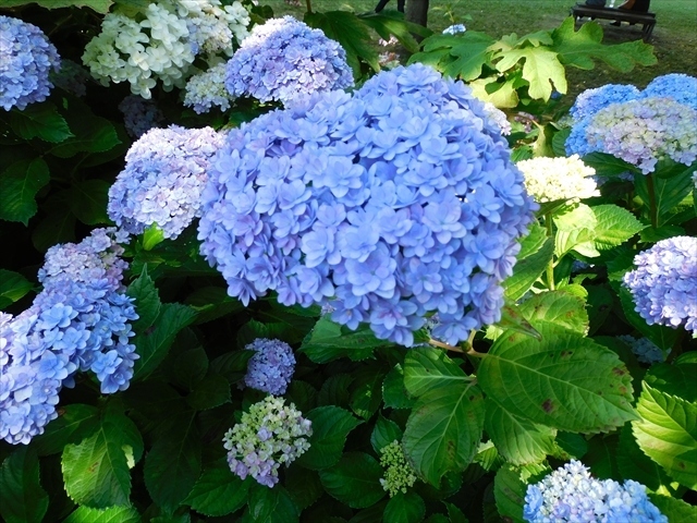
ok so the spot at <101, 62> and the white hydrangea flower head located at <559, 179>, which one is further away from the camera in this shot
the spot at <101, 62>

depth check: the spot at <477, 265> beyond the large green leaf located at <559, 380>?
no

What's the length of the vector from the spot at <83, 324> to the large green leaf located at <559, 380> in meters?
0.415 m

distance camera the spot at <333, 435>
Use meters.
0.848 m

distance camera the spot at <83, 324>
Use meters.
0.771 m

